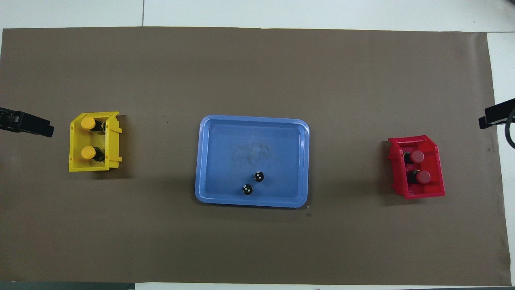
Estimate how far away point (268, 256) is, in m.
0.82
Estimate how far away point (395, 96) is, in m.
0.88
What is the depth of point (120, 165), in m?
0.84
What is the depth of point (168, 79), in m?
0.88
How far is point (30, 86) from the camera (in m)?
0.88
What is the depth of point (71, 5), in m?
0.92
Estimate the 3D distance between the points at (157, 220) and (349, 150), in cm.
62.4
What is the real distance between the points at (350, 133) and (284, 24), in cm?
41.5
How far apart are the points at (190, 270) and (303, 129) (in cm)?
54.0
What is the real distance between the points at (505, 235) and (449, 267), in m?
0.19
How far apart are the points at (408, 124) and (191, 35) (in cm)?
74.9
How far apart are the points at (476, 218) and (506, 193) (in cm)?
12.1
